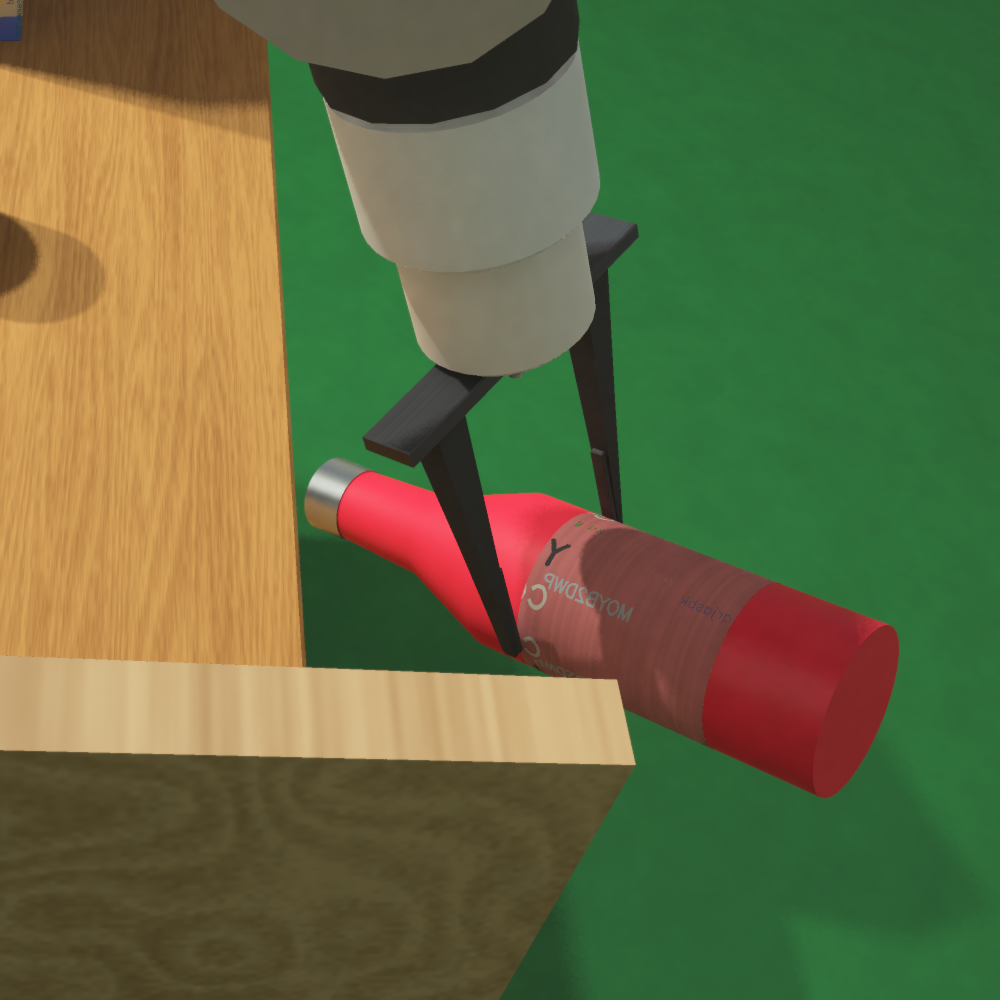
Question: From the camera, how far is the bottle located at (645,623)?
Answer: Somewhere near 515 mm.

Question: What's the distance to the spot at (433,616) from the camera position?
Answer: I'd estimate 1492 mm.

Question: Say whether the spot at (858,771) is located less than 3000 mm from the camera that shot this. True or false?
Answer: true

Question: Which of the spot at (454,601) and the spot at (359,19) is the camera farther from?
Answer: That would be the spot at (454,601).

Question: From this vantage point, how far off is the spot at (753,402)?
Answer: About 1826 mm.

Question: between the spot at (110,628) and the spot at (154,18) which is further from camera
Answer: The spot at (154,18) is more distant.

